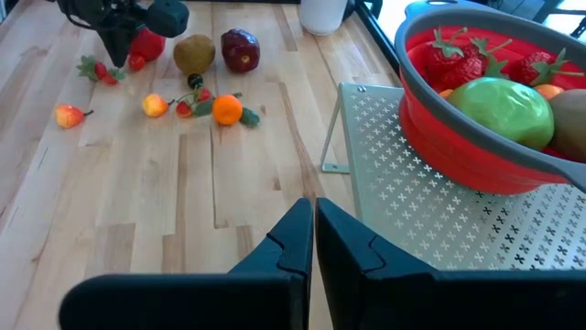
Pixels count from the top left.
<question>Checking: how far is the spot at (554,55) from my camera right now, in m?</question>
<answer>The camera is 0.276 m from the spot at (554,55).</answer>
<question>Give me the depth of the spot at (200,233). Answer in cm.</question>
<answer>Depth: 34.1 cm.</answer>
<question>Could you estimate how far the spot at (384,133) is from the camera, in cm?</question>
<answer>Estimated at 28.1 cm.</answer>
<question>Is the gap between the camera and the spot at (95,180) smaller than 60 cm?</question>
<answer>Yes.</answer>
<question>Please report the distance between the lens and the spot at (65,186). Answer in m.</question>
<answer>Estimated at 0.356 m.</answer>
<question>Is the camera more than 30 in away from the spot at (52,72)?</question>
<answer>No.</answer>
